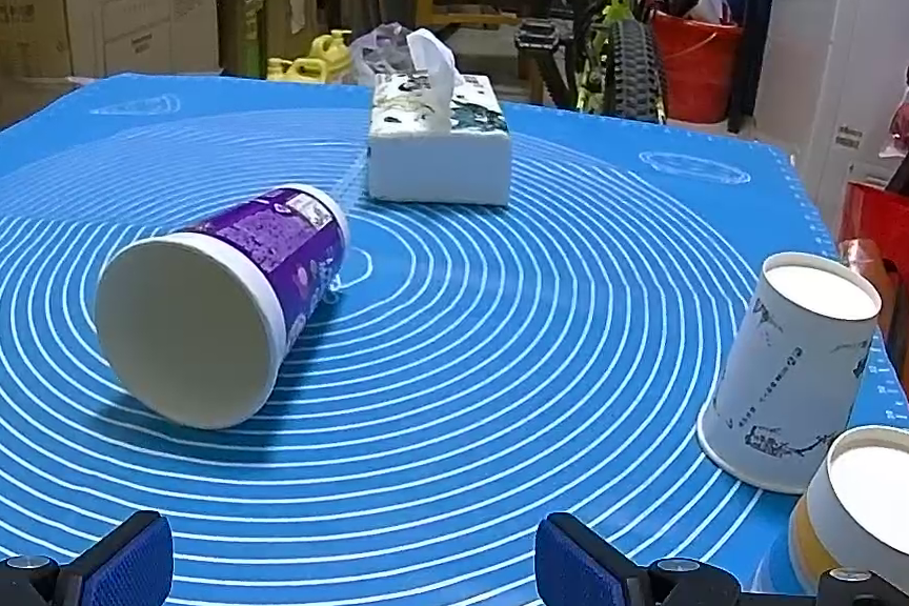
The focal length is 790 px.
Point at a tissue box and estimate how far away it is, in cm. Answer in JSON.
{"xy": [423, 159], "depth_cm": 47.4}
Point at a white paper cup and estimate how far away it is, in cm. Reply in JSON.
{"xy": [780, 406], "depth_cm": 26.8}
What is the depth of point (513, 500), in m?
0.28
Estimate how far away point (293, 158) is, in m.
0.56
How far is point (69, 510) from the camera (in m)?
0.27
